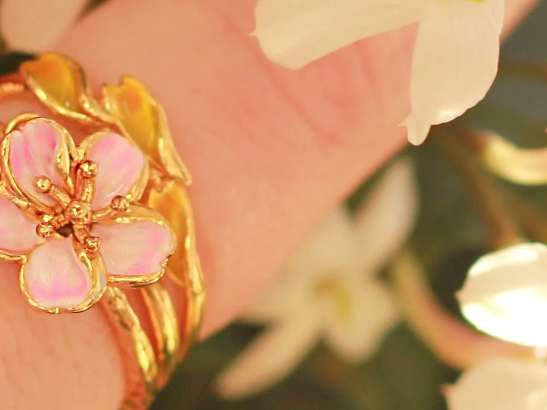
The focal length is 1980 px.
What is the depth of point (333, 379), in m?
0.144
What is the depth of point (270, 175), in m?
0.117
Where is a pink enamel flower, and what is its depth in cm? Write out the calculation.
Pixel: (70, 215)
Endpoints: (0, 160), (156, 281)
Span in the image = √((156 - 0)² + (281 - 160)²) = 197 px
Physical span ≈ 1.1 cm
Distance = focal length · physical span / span in the image = 1980 · 1.1 / 197 = 11.1 cm
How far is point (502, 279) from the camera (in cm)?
10.7
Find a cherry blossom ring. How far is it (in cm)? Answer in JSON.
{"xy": [72, 206], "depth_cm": 10.7}
